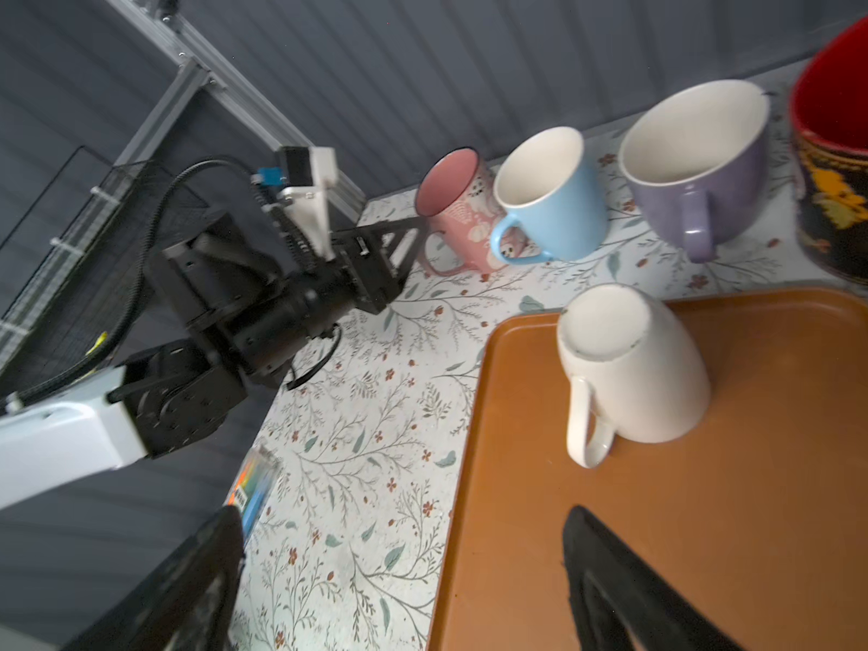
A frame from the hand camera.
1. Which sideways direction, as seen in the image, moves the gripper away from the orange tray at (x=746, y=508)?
Left
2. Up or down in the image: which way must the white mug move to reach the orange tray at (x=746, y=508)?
Down
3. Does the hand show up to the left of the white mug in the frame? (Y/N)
Y
